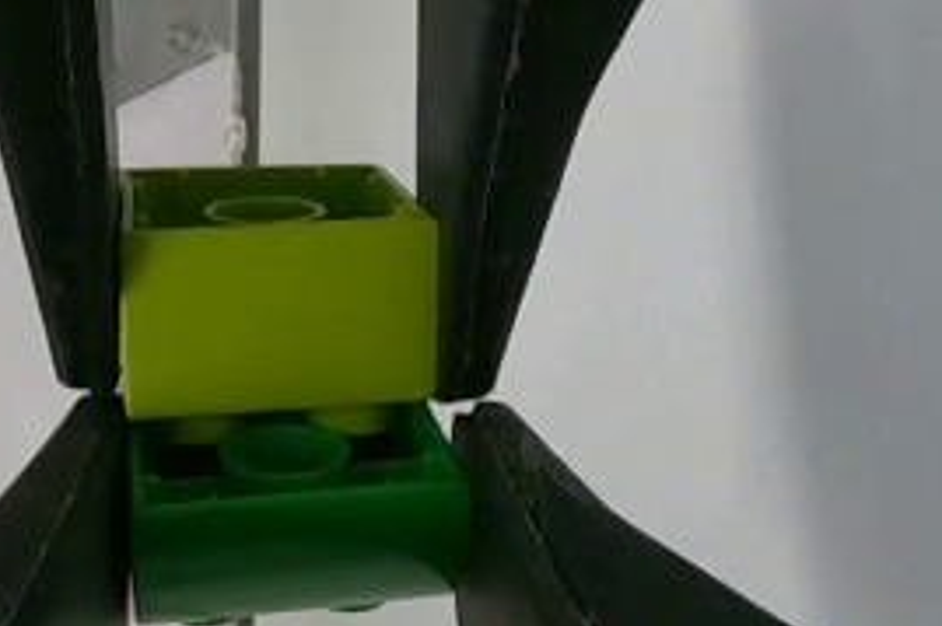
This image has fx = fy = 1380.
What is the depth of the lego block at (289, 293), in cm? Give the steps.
Real size ~ 3.1 cm
Edges: (124, 293), (435, 293)
Size in pixels = 435 - 124 = 311 px
Depth = focal length * real size / size in pixels = 1380 * 3.1 / 311 = 13.8 cm
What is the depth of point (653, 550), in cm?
10.2
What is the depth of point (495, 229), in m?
0.13
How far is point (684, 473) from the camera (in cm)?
32.2
